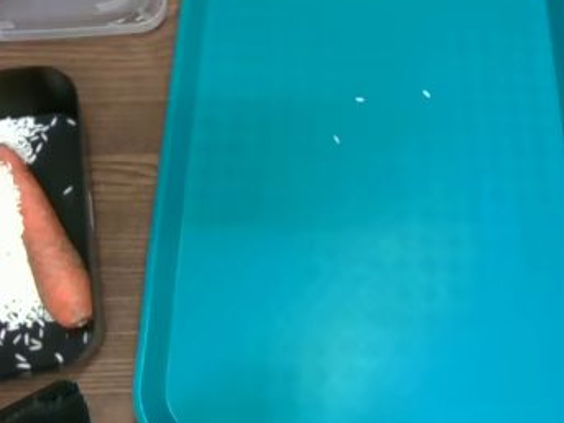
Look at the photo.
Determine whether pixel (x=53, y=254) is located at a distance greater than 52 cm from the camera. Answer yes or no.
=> no
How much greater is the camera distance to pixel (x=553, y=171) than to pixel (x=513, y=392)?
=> approx. 5.0 cm
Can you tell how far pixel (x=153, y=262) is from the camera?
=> approx. 33.5 cm
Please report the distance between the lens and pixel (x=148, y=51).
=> approx. 40.2 cm
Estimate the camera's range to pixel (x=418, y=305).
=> approx. 33.9 cm
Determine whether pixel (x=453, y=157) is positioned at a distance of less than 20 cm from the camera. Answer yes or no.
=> no
